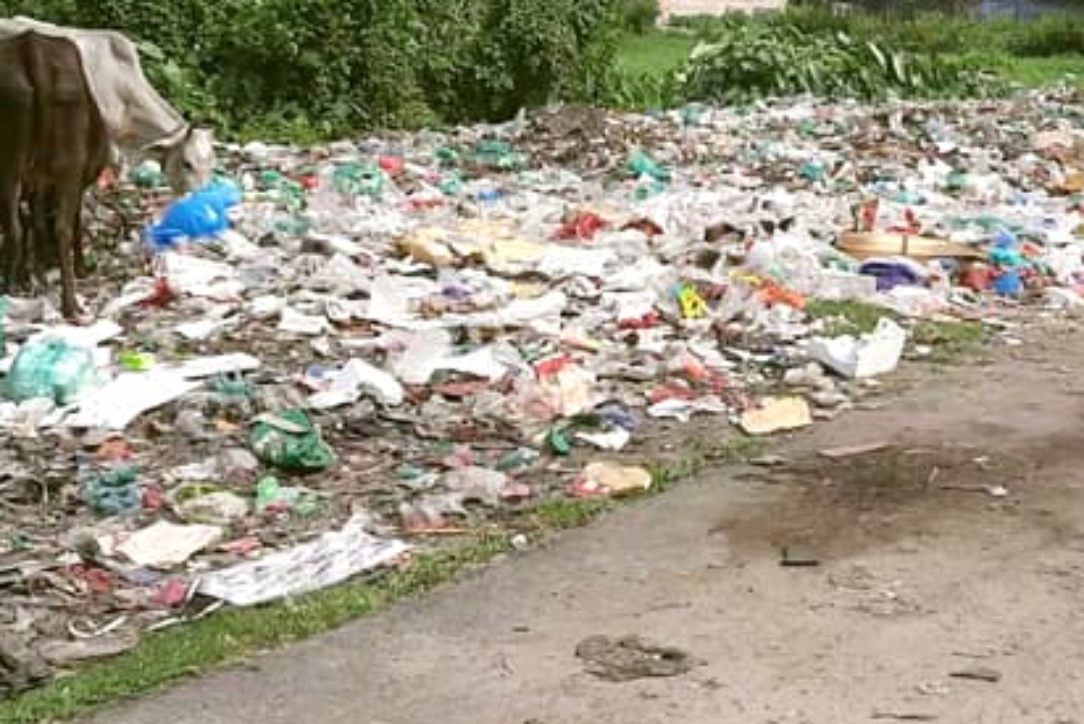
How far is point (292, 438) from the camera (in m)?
5.918
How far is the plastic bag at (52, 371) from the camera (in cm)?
644.1
